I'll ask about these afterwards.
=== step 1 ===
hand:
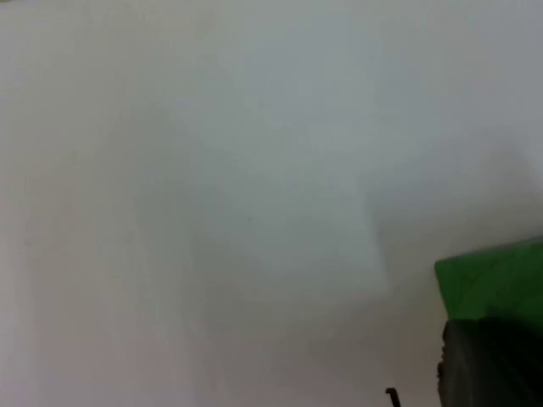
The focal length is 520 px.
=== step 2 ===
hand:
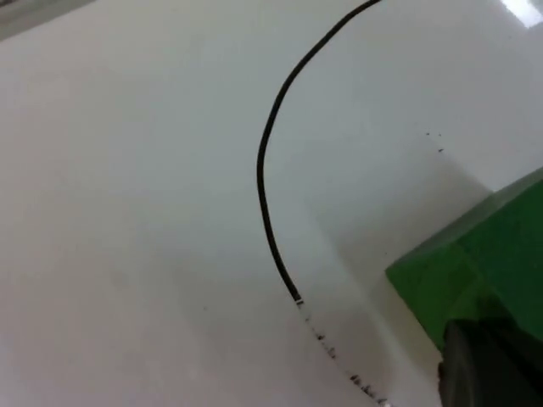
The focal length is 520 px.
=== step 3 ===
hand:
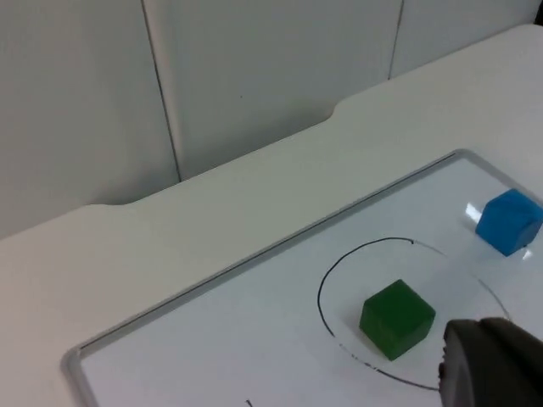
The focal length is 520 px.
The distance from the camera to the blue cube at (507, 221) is five hundred eighty-nine millimetres.
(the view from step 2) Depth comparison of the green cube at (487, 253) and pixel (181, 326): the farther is pixel (181, 326).
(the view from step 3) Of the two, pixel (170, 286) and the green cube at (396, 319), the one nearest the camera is the green cube at (396, 319).
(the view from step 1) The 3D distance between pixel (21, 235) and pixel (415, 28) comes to one hundred thirty-six millimetres.
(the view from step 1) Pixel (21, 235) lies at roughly one hundred forty-three millimetres from the camera.
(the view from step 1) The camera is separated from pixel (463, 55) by one hundred seventy-two millimetres.
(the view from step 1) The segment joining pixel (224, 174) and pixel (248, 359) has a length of fifty-three millimetres.
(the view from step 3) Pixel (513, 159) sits seven hundred forty-three millimetres from the camera.
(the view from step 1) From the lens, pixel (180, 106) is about one hundred fifty-six millimetres away.
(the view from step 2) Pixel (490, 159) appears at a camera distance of one hundred eighty-nine millimetres.
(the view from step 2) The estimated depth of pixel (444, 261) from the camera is one hundred thirty-one millimetres.
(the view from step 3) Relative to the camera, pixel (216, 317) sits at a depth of five hundred sixty-one millimetres.
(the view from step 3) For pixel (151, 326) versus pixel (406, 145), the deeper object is pixel (406, 145).
